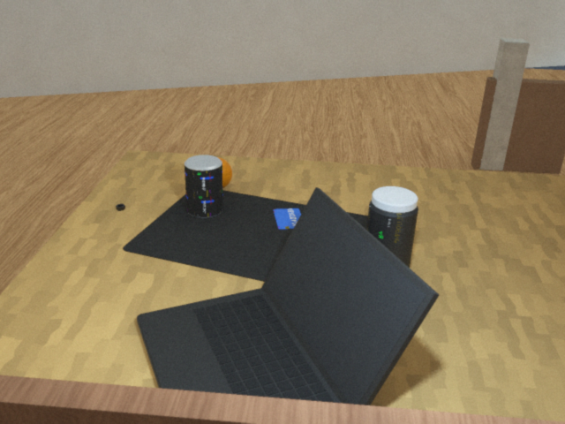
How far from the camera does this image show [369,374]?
2.315ft

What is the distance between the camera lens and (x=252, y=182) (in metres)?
1.349

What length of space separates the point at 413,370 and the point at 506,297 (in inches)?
10.26

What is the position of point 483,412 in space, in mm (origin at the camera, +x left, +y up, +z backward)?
(-252, -251, -741)

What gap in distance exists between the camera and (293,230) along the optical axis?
0.924 metres

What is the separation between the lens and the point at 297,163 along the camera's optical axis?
4.780ft

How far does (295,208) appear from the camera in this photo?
122.8cm

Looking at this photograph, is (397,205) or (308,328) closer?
(308,328)

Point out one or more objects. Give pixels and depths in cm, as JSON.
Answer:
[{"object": "laptop", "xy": [298, 320], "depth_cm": 84.7}, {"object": "can", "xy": [204, 185], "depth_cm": 114.3}, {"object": "card", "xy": [287, 217], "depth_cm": 119.1}, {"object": "jar", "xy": [394, 220], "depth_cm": 92.5}]

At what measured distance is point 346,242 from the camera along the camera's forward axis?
2.660 ft

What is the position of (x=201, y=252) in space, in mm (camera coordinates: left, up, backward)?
(146, -72, -1063)

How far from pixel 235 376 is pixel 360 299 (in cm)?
19.1

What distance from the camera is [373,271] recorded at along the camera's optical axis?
2.462 ft

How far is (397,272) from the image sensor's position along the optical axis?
0.716 meters

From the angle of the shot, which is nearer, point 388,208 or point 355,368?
point 355,368

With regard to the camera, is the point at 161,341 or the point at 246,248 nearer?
the point at 161,341

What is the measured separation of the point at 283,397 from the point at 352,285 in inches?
6.55

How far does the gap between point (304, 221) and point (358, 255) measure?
5.87 inches
